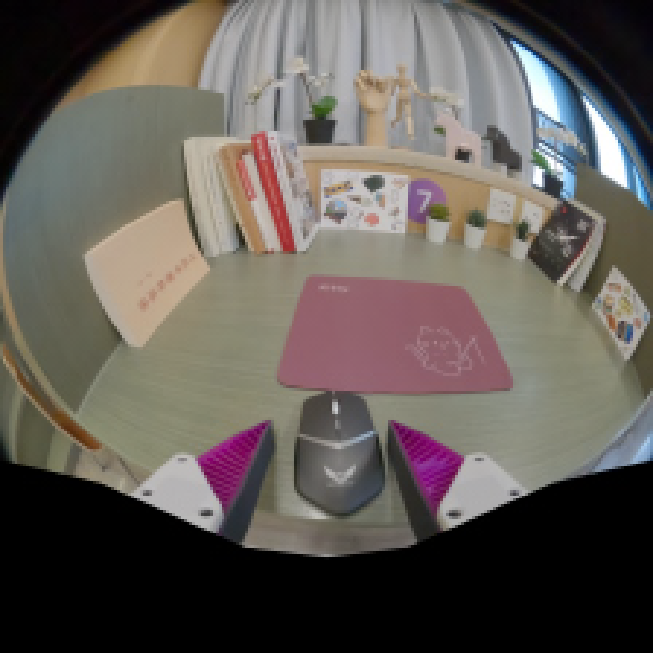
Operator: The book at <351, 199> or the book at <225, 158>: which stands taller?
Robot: book at <225, 158>
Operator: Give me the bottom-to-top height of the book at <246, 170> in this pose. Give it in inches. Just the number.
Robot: 7.1
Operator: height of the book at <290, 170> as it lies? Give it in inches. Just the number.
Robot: 8.8
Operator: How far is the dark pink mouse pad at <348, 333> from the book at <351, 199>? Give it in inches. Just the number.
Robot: 16.1
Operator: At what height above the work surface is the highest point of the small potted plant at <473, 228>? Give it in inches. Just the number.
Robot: 3.6
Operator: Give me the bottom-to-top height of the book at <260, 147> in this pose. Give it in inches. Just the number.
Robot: 9.0
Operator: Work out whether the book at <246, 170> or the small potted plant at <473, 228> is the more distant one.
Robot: small potted plant
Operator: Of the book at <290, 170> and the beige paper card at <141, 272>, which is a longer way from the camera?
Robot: book
